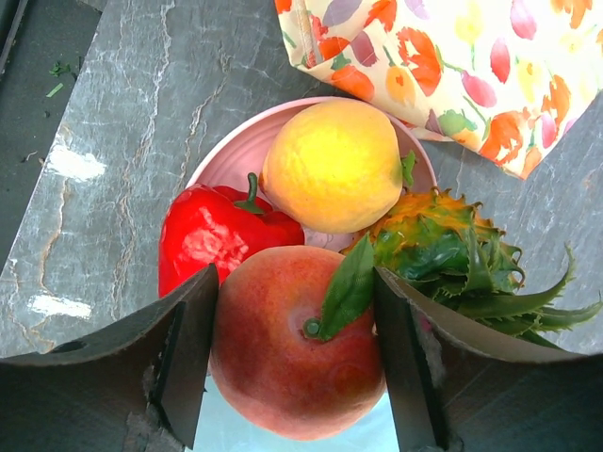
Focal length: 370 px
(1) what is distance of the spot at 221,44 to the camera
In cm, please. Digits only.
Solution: 21.4
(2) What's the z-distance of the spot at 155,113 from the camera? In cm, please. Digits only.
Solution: 21.5
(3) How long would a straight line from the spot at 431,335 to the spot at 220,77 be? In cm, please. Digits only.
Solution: 19.4
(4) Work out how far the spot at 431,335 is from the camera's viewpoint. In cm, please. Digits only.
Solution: 8.5
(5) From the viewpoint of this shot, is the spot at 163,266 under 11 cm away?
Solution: nope
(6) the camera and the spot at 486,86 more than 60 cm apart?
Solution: nope
